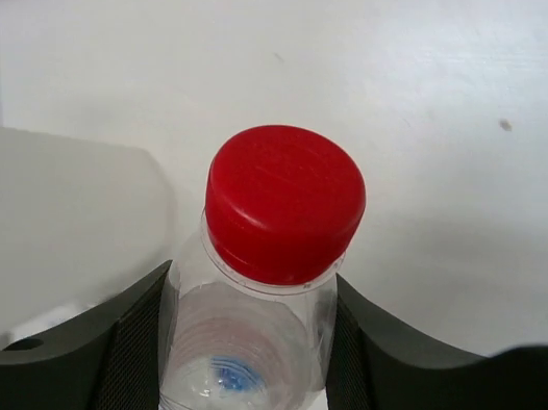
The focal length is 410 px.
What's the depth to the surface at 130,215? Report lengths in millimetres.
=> 424 mm
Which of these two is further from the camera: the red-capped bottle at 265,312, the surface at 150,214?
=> The surface at 150,214
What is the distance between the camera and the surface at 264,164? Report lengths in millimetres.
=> 84 mm
